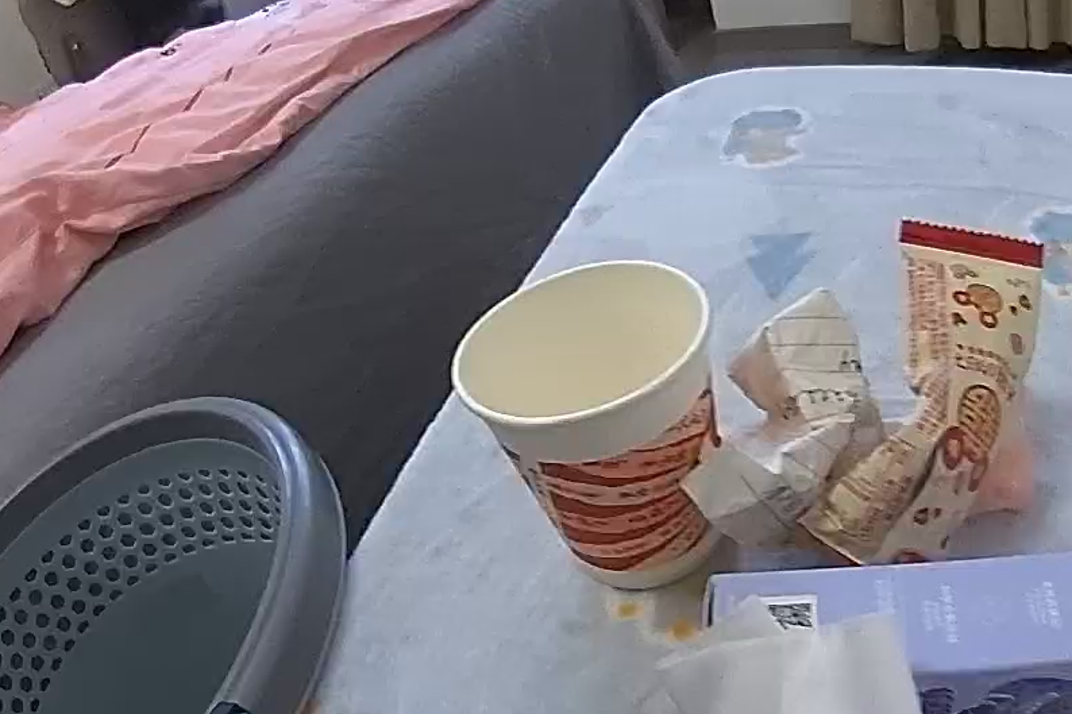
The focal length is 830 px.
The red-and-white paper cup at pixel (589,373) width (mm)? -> ~59 mm.
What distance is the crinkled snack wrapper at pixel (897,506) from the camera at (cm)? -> ~20.9 cm.
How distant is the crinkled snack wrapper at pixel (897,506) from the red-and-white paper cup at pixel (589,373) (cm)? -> ~9.9 cm.
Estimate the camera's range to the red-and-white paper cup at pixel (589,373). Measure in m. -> ~0.249 m.
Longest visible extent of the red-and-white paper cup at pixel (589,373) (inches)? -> ~3.7 in.
